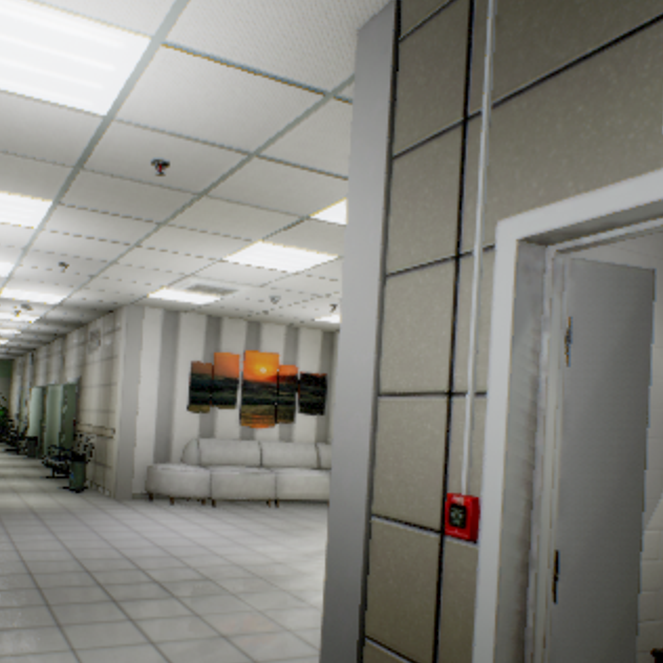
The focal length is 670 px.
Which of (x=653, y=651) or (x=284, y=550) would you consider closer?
(x=653, y=651)

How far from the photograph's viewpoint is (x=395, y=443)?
8.86ft

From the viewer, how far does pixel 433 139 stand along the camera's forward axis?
2761mm

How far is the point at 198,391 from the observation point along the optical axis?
1159cm

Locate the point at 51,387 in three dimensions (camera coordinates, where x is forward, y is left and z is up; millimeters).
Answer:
(16126, 7069, -1414)

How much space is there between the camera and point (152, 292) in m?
10.0

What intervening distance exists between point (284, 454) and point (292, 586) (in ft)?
21.0

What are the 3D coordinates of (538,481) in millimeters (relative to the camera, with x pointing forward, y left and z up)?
(2203, -652, -492)

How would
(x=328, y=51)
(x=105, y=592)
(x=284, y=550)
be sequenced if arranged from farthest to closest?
1. (x=284, y=550)
2. (x=105, y=592)
3. (x=328, y=51)

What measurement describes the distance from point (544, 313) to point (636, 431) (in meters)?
0.57

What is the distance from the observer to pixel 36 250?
7.66 metres

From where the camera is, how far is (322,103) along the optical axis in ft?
13.2

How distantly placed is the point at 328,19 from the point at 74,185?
304 cm

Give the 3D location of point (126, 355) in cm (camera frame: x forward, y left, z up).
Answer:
(1102, 348, -43)

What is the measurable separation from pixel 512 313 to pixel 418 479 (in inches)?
29.0

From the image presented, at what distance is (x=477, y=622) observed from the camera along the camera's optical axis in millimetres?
2145

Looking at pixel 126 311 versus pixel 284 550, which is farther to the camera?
pixel 126 311

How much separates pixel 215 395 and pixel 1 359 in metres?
18.1

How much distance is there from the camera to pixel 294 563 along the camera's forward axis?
269 inches

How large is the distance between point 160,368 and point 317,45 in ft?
28.4

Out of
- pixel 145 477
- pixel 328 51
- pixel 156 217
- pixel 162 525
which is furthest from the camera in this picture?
pixel 145 477

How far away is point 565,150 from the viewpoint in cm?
221

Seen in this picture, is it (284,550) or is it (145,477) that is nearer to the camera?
(284,550)
